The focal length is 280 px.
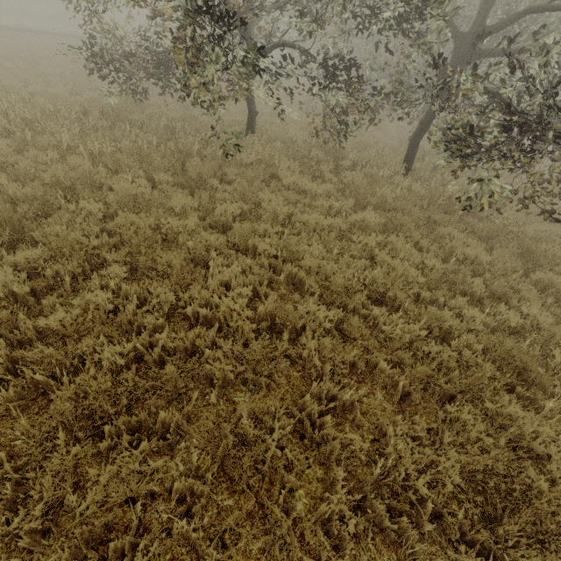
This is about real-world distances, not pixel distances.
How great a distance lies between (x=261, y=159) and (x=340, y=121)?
2.80m

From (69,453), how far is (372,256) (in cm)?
568

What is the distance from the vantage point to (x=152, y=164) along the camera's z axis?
23.6 ft

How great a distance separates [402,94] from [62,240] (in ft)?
30.8

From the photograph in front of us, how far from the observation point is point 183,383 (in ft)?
10.2

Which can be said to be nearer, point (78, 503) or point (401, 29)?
point (78, 503)

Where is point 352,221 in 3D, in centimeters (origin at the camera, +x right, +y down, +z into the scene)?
(167, -136, 647)

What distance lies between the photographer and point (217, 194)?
6.80m

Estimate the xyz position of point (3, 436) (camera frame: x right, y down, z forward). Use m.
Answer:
(-2.73, 1.54, 2.77)

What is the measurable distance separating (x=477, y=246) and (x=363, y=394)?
4542mm

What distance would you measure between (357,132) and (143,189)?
12692 millimetres

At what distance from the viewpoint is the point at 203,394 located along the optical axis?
3.39m

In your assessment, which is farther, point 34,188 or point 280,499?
point 34,188

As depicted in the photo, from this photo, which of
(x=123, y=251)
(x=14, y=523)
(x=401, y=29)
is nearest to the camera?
(x=14, y=523)

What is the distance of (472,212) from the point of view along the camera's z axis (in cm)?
870

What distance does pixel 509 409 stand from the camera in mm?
3176

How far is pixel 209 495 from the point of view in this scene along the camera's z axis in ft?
8.68

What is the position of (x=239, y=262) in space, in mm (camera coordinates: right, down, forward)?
(-729, -321, 5016)

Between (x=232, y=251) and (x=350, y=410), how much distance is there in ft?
10.7

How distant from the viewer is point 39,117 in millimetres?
8453

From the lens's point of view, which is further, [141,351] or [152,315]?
[152,315]

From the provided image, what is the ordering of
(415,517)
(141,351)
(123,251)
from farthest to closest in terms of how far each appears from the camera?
(123,251)
(141,351)
(415,517)

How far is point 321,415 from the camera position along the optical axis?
3414mm
